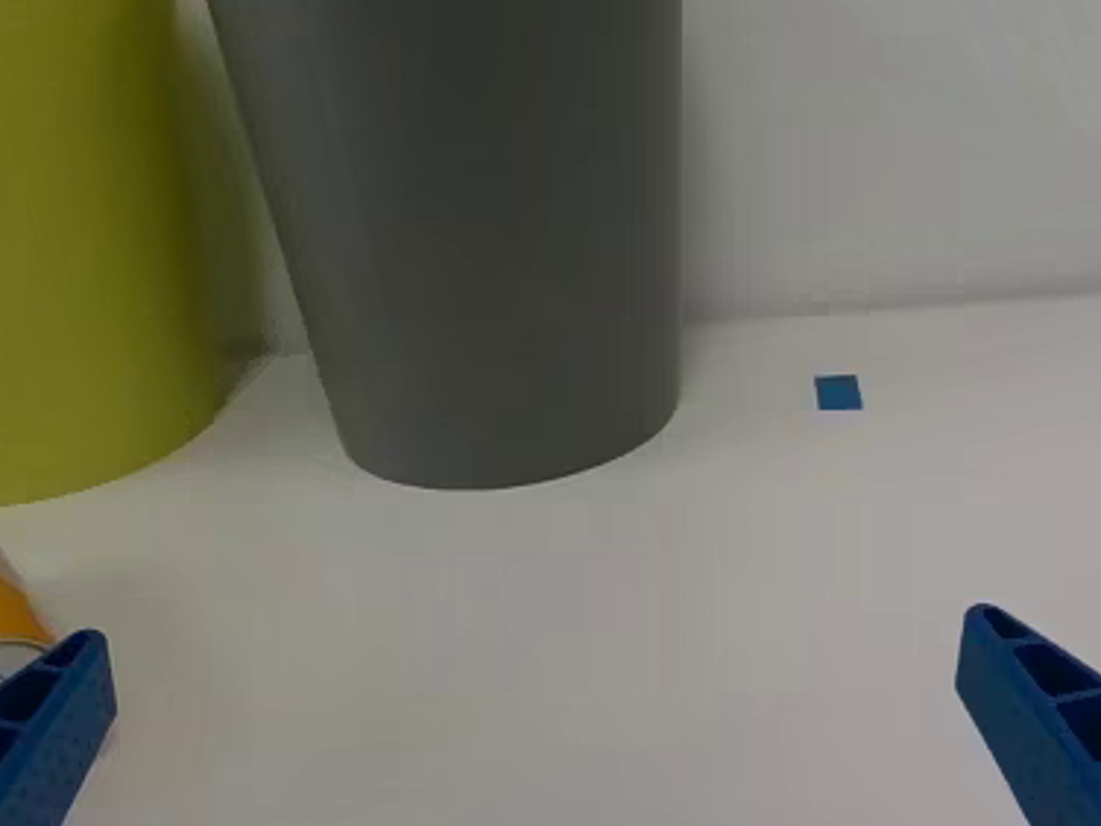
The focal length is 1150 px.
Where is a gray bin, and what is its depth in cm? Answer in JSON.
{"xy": [469, 162], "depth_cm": 41.0}
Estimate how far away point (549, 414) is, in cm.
45.6
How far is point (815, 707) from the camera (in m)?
0.316
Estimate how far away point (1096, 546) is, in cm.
37.4
